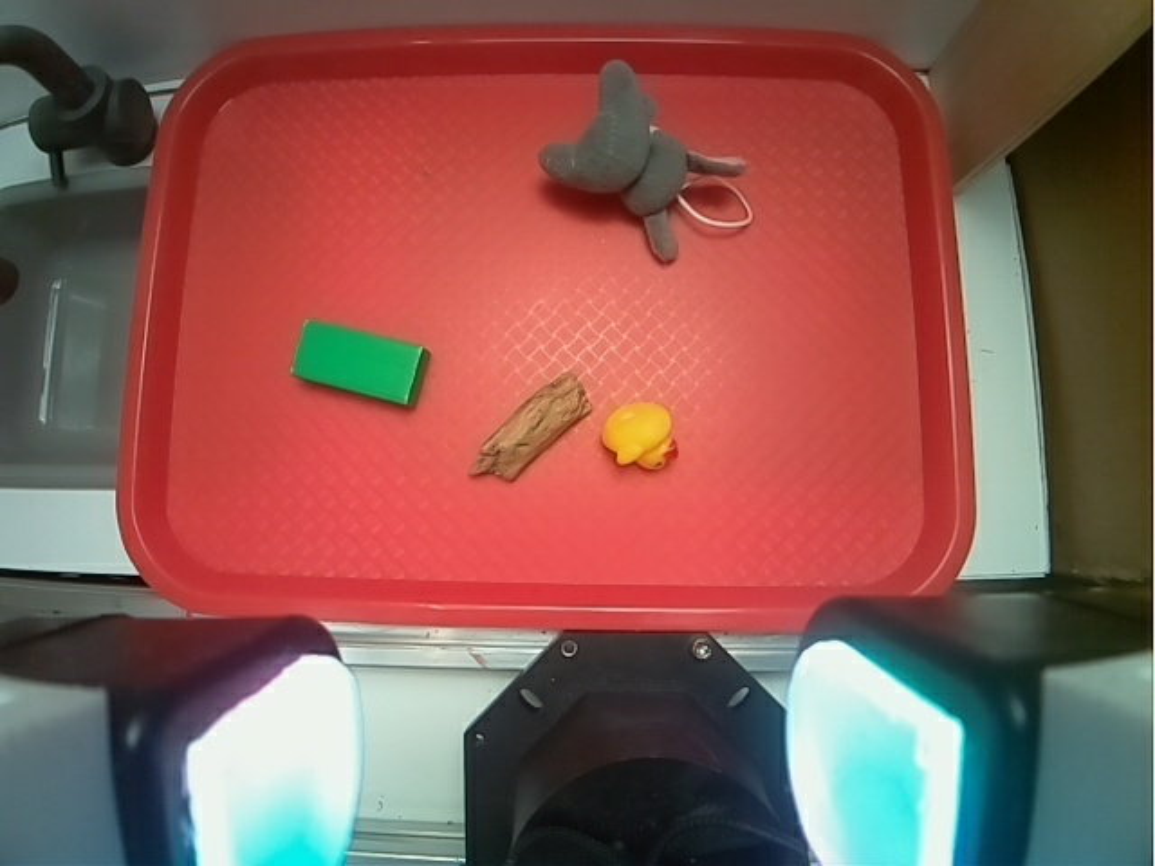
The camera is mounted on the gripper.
For the red tray at column 542, row 587 versus the green block at column 363, row 363 in the camera frame, the vertical direction is down.
Horizontally in the image, the red tray at column 542, row 587 is, relative to the green block at column 363, row 363, to the right.
